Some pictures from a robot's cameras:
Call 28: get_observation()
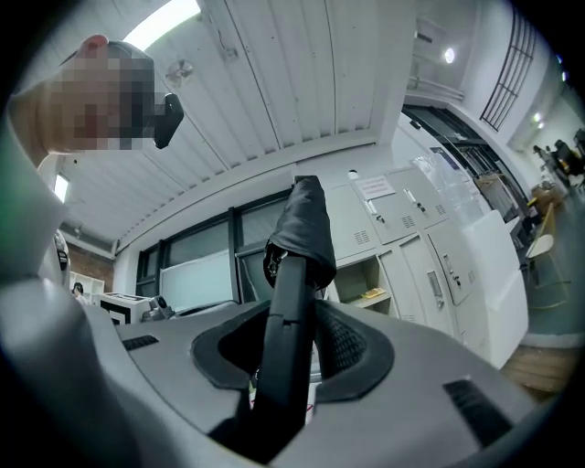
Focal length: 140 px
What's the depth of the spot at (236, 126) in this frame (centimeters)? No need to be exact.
118 cm.
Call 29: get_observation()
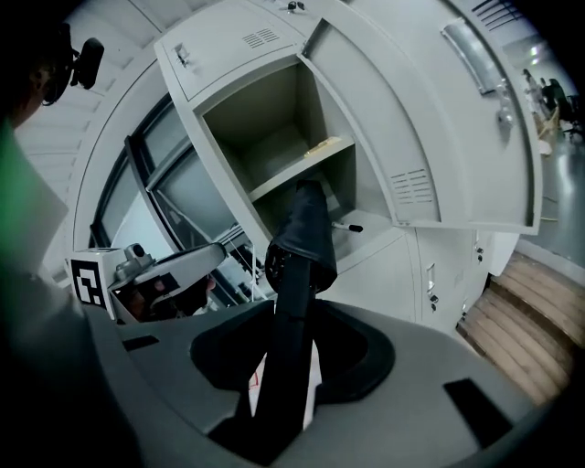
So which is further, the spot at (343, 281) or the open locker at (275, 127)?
The open locker at (275, 127).
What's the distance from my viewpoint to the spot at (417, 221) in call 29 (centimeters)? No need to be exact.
21 cm.
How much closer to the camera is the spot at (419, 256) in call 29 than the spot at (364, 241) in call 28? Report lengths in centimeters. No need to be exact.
37 cm.
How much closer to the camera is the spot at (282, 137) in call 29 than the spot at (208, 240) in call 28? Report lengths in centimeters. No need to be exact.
135 cm.
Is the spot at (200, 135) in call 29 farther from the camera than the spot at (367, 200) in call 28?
Nope.
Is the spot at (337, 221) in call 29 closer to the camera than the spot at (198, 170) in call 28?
Yep.
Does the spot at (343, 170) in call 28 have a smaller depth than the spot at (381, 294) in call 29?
Nope.
